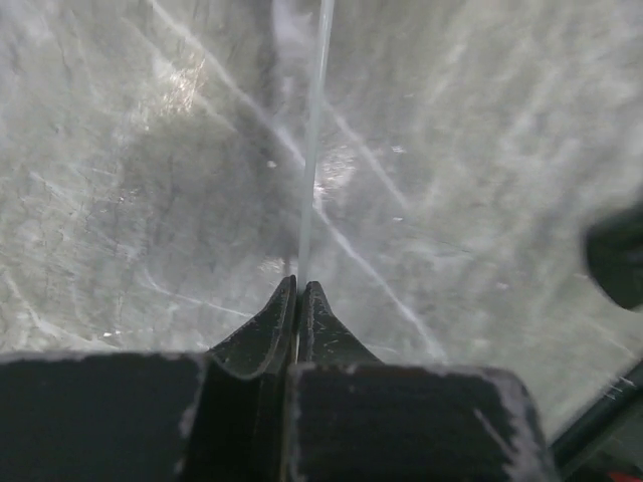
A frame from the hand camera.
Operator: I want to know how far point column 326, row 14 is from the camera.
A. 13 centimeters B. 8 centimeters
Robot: A
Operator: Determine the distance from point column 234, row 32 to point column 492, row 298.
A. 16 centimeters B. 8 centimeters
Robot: A
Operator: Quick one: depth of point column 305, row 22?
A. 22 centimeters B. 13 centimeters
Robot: B
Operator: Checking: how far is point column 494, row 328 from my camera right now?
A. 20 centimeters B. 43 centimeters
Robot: A
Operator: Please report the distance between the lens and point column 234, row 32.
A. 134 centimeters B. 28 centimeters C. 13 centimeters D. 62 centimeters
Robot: C
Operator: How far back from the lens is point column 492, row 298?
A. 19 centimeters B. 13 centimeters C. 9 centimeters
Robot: A
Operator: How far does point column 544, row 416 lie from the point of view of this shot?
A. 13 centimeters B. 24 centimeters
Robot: B
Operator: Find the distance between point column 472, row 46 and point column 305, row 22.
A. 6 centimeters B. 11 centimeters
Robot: A
